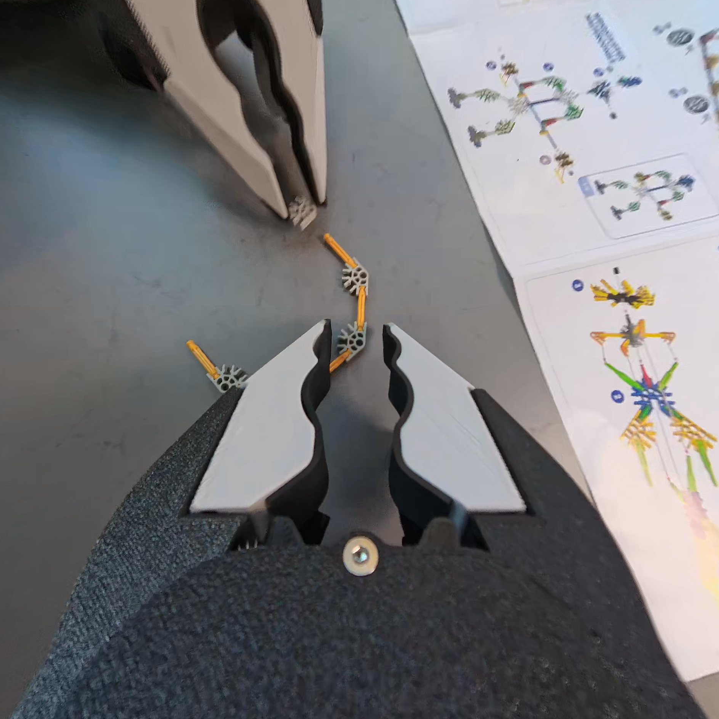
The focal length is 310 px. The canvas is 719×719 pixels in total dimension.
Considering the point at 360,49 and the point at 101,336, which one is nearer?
the point at 101,336

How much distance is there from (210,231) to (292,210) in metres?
0.050

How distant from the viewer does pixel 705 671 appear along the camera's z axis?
13.0cm

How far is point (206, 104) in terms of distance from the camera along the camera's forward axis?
12.4cm

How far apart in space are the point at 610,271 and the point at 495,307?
0.070 m

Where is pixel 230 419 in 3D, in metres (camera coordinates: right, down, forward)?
(-0.035, 0.016, 0.084)

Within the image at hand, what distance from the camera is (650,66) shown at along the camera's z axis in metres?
0.205

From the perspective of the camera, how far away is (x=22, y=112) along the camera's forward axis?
18.6cm

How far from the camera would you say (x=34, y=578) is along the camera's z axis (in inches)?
5.36

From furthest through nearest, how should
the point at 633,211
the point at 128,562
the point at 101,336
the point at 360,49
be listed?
the point at 360,49 → the point at 633,211 → the point at 101,336 → the point at 128,562

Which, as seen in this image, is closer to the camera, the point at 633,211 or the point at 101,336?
the point at 101,336

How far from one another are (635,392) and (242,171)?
0.223 m

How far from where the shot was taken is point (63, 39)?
198mm

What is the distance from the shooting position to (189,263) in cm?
16.9

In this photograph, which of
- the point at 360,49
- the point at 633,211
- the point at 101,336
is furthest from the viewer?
the point at 360,49

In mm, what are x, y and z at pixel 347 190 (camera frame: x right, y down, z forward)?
(-7, -100, 181)

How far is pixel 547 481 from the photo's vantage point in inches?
2.70

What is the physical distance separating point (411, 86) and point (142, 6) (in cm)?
15.3

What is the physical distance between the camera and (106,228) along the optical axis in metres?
0.172

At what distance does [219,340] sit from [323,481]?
0.369 ft

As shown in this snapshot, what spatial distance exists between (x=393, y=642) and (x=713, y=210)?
279mm

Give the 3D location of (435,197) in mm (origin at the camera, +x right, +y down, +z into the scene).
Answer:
(45, -96, 182)

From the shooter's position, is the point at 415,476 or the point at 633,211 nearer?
the point at 415,476
